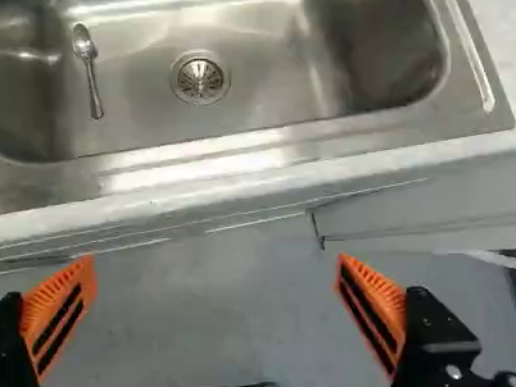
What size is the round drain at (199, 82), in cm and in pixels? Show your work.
Real span ≈ 10.4 cm
Edges: (179, 60), (217, 101)
Span in pixels = √((217 - 179)² + (101 - 60)²) = 56 px
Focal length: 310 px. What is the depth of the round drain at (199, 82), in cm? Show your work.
Distance from the camera = focal length · real span / span in pixels = 310 · 10.4 / 56 = 57.6 cm
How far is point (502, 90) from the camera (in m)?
0.344
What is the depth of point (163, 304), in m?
1.069
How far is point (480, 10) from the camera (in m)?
0.362
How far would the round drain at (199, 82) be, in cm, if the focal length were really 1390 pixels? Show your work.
Distance from the camera = focal length · real span / span in pixels = 1390 · 10.4 / 56 = 258.1 cm
